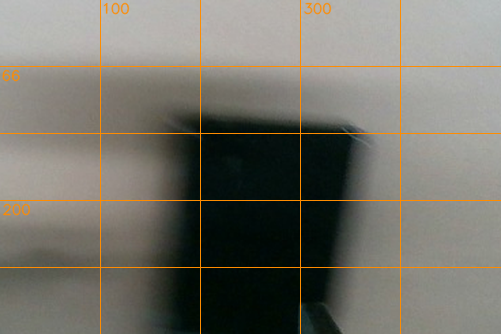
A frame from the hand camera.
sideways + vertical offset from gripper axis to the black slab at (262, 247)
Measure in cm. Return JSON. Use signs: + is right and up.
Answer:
{"right_cm": 4.5, "up_cm": 0.3}
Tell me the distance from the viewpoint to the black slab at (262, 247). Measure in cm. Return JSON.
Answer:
{"result_cm": 21.8}
